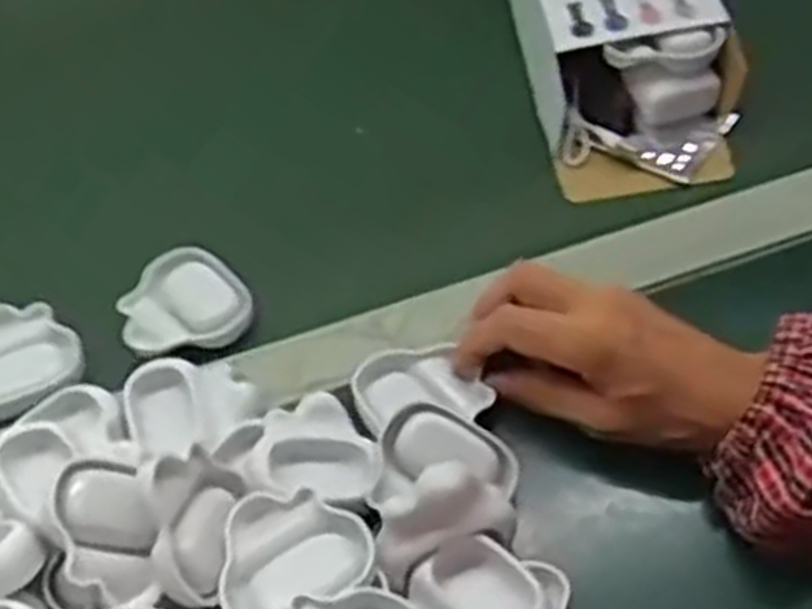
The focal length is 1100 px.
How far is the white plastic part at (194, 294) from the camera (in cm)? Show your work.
Opposite edges: (116, 303), (253, 303)
Actual size ≈ 7.4 cm
Size in the image = 253 - 116 = 137 px
Depth = focal length * actual size / size in the image = 1100 * 7.4 / 137 = 59.4 cm
